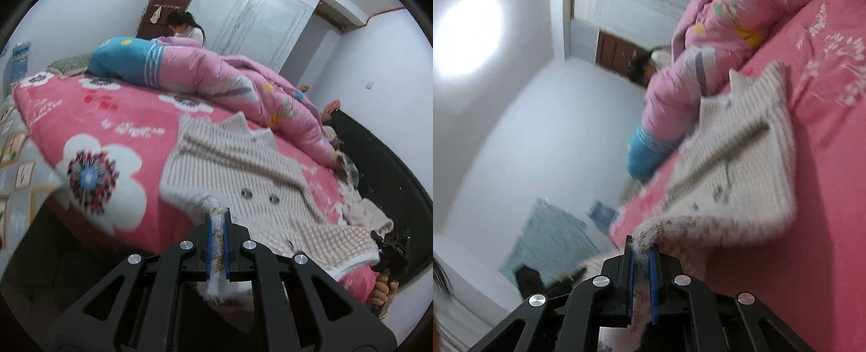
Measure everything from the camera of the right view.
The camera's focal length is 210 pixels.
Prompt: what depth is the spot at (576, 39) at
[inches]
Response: 104.9 in.

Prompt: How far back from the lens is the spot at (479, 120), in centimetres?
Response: 213.9 cm.

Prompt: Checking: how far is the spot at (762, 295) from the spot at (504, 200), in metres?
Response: 2.835 m.

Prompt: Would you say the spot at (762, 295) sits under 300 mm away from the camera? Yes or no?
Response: Yes.

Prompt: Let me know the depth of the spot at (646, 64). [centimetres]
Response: 161.9 cm.

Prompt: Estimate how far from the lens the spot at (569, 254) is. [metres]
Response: 2.251 m.

